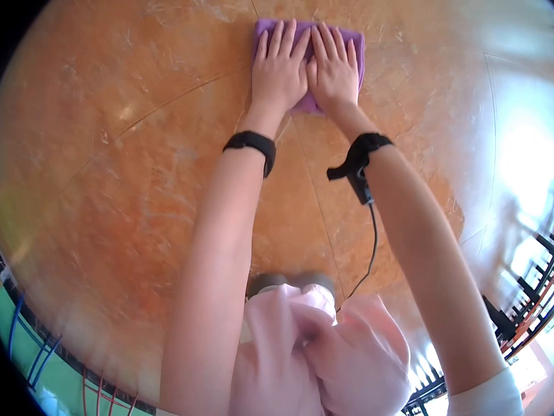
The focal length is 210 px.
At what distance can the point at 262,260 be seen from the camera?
435mm

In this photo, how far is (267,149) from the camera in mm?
217

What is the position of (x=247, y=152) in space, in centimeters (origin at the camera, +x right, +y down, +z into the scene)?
(-2.9, -5.4, 20.2)

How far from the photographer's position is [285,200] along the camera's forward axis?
1.248 ft

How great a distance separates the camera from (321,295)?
41.0cm

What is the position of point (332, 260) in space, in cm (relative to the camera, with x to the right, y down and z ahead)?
(12.4, 11.7, 45.9)

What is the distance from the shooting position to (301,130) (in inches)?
13.10

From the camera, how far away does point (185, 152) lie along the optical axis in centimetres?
33.3

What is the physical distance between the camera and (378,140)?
0.211 metres

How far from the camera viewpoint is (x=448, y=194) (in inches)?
16.56

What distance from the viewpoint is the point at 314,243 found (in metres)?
0.426

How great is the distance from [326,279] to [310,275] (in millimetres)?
41

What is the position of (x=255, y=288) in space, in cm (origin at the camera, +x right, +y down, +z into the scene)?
(-5.2, 18.4, 46.8)

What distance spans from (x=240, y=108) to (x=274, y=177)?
0.129 m
